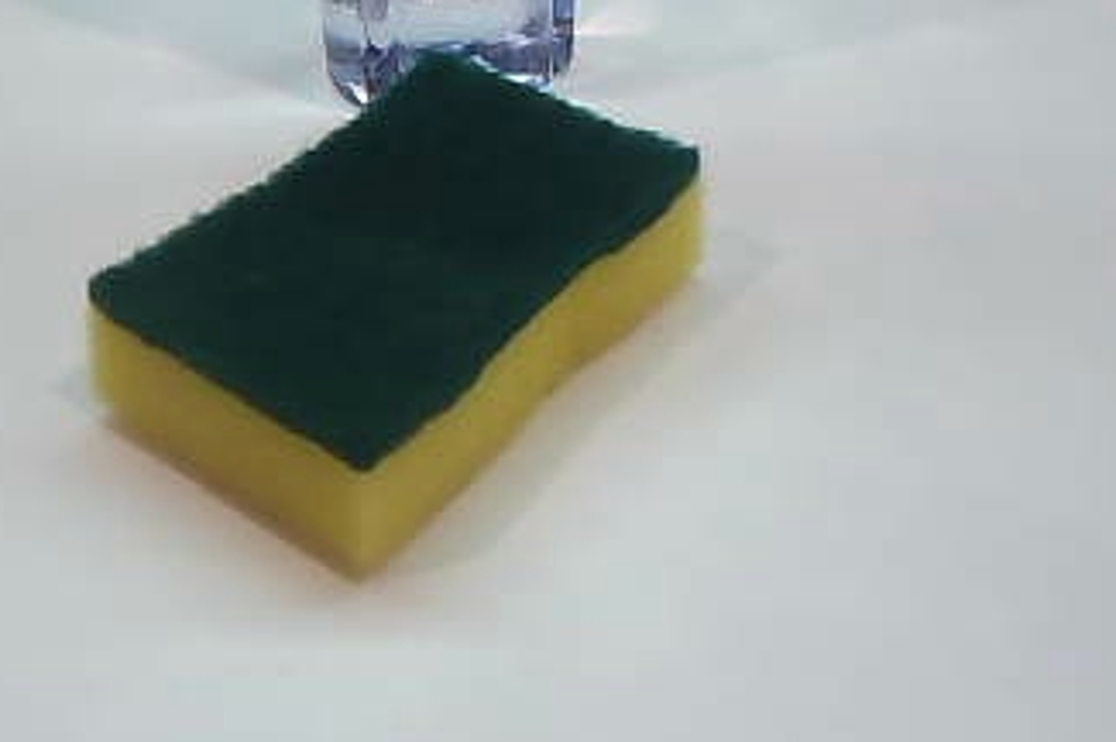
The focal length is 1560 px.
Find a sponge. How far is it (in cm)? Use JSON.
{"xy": [396, 293], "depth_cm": 28.2}
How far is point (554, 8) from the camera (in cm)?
36.7
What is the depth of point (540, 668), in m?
0.25
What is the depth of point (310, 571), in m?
0.27
